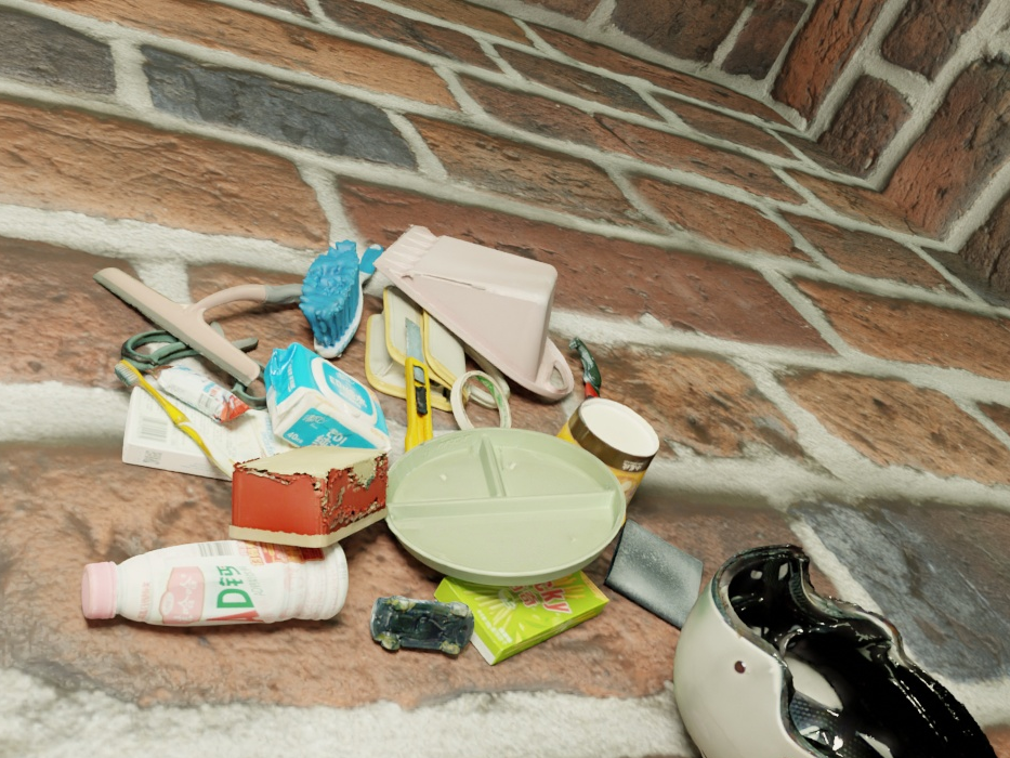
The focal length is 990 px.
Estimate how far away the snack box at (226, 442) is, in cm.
92.5
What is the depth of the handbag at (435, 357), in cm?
117.9
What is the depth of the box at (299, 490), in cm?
83.4
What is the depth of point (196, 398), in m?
0.917
